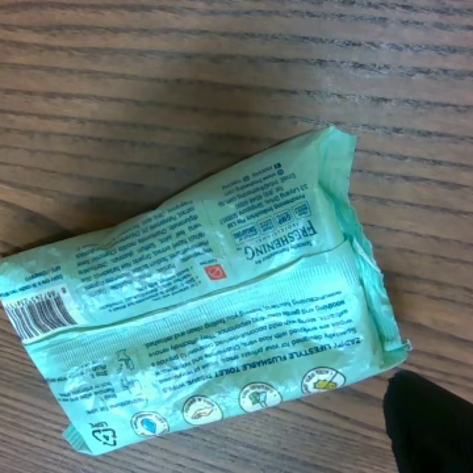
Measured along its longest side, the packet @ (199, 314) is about 11 centimetres.
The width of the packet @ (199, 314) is 7 centimetres.
